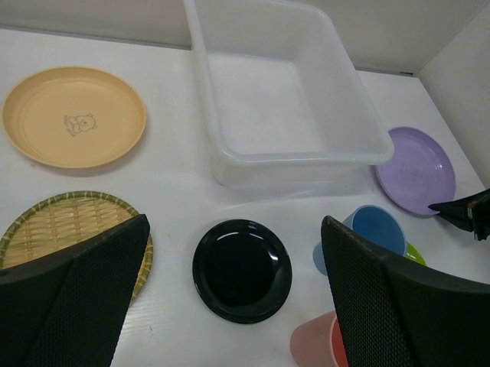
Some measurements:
If a marble started at the blue cup and rolled straight toward the left edge of the photo, would it cross the photo's centre line? -> yes
Is the blue cup closer to the image's left edge than to its right edge? -> no
